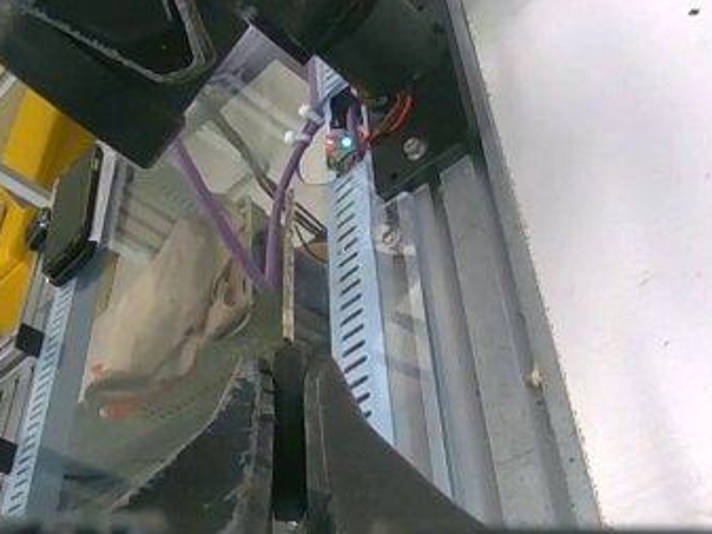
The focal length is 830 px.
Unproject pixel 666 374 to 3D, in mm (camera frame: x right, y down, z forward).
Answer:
(115, 40, 312)

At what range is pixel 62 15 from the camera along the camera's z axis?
0.190m

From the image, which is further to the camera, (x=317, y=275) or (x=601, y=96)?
(x=317, y=275)

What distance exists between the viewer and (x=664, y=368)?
31.3 centimetres

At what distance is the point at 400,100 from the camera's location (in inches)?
20.17

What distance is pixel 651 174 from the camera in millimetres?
363

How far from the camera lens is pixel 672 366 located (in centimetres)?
31.2

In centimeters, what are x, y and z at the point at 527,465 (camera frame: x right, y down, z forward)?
(6.9, 8.1, 33.8)

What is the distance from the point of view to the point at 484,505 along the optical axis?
0.342m

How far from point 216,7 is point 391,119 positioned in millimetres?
310

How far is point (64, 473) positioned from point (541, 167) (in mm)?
481

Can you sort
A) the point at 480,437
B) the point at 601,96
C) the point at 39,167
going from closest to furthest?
the point at 480,437
the point at 601,96
the point at 39,167

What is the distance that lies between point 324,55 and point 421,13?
69 millimetres

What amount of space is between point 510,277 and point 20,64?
25.7 cm

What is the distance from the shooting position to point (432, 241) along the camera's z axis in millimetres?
449

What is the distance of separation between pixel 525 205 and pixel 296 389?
11.92 inches

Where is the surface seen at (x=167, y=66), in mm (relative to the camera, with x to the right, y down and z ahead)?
(-46, -49, 200)

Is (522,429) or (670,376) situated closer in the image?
(670,376)

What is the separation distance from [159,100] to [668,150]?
240mm

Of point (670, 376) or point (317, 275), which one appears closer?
point (670, 376)

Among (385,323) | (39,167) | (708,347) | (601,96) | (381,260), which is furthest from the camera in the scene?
(39,167)

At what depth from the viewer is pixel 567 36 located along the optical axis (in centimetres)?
44.9

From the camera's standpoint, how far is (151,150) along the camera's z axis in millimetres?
215
